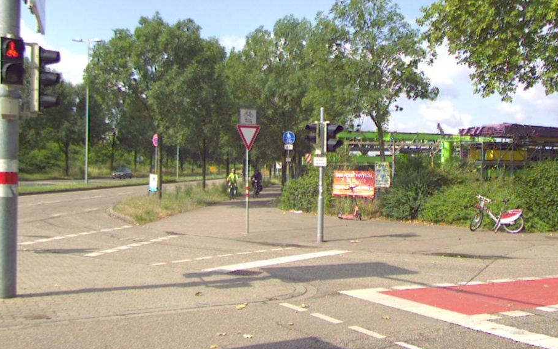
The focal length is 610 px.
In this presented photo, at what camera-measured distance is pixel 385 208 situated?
72.9 ft

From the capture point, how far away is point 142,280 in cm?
950

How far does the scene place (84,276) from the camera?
389 inches

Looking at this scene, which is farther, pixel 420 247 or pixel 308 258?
pixel 420 247

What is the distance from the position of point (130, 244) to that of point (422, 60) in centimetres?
1211

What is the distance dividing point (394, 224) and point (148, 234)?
8073 millimetres

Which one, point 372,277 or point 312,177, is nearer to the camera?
point 372,277

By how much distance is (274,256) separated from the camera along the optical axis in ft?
43.3

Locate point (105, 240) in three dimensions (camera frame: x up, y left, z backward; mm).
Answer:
(-1661, 4510, -15700)

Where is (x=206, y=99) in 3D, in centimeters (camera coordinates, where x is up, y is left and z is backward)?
(342, 346, -2906)

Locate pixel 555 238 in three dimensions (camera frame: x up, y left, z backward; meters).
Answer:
(-1.72, -7.69, -17.12)

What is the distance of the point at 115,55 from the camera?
2695cm

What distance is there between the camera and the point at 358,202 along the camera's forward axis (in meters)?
23.1

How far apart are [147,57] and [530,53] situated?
15211 mm

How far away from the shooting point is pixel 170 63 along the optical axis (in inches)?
1057

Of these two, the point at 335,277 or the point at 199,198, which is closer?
the point at 335,277

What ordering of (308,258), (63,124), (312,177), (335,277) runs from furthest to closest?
(63,124), (312,177), (308,258), (335,277)

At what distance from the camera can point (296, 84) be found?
29582 mm

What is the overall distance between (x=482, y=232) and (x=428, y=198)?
9.50 feet

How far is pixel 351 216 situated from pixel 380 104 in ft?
13.7

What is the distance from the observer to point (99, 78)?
26503 millimetres

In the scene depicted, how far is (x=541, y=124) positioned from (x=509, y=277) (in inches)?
709

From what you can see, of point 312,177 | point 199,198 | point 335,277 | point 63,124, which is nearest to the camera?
point 335,277
